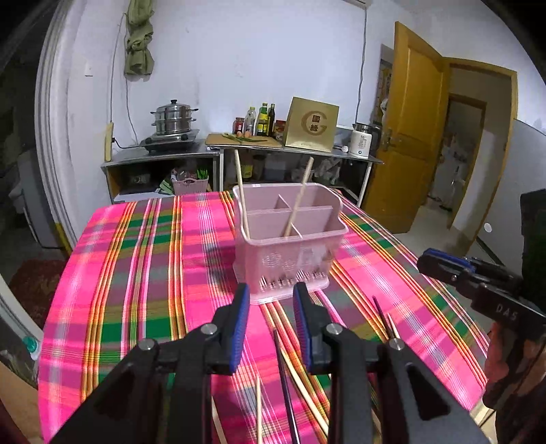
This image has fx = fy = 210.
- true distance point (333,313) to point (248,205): 20 centimeters
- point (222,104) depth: 128 centimeters
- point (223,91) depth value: 122 centimeters
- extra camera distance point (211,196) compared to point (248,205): 26 centimeters
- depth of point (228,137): 116 centimeters
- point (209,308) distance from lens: 27 centimeters
